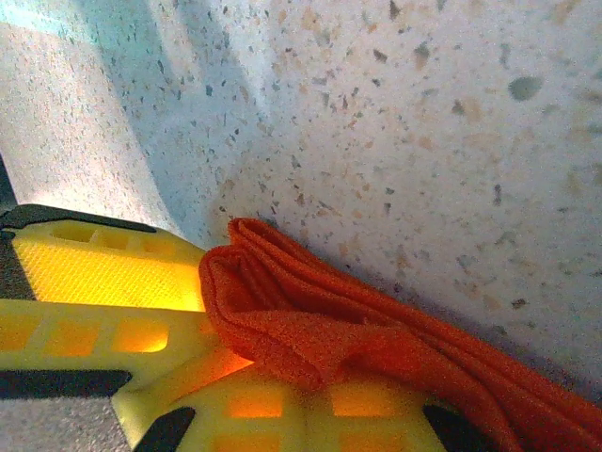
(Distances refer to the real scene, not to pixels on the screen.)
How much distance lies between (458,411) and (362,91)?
5.7cm

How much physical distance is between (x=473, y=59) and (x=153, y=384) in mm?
73

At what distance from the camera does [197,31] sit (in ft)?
0.299

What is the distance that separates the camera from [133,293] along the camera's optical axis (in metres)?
0.105

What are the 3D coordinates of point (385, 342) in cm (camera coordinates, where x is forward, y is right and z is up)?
(6.5, 1.5, -2.0)

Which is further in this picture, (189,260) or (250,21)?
(189,260)

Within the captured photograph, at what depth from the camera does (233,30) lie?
0.269 ft

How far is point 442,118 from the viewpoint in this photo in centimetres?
5.5

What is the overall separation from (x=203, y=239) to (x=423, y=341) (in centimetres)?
8.3

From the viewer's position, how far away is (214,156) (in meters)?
0.104

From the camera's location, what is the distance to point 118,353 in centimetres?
6.9

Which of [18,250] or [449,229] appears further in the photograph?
[18,250]

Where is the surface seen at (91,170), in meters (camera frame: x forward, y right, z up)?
(0.192, -0.111, 0.031)

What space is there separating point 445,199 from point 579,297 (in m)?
0.023

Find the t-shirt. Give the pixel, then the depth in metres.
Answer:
(310,320), 0.069 metres

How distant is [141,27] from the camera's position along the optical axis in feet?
0.361

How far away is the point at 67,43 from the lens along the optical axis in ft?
0.522
